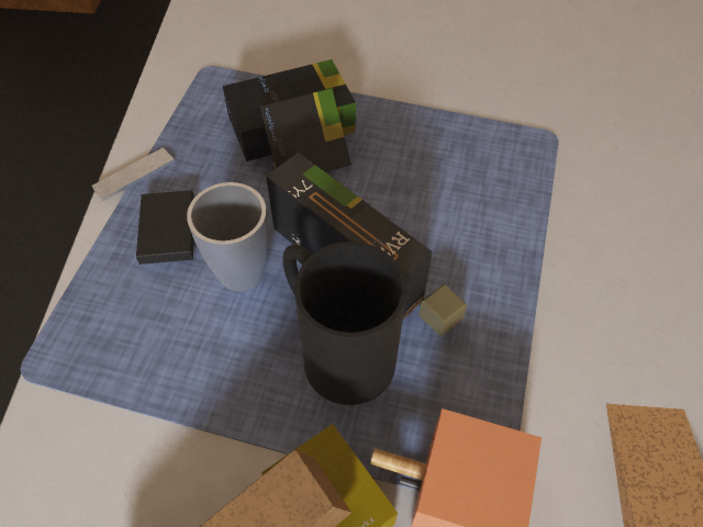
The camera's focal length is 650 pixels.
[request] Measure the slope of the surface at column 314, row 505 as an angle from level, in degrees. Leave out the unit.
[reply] 16
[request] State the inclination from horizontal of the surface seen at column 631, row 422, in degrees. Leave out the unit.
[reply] 13
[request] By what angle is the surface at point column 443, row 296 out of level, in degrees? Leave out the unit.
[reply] 0
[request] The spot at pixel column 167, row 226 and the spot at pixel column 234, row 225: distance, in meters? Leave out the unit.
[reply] 0.07
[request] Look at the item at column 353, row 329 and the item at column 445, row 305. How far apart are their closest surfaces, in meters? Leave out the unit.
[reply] 0.03
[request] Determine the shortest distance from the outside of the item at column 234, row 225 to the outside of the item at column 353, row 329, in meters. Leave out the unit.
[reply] 0.02
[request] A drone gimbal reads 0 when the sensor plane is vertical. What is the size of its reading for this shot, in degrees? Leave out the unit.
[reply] 56
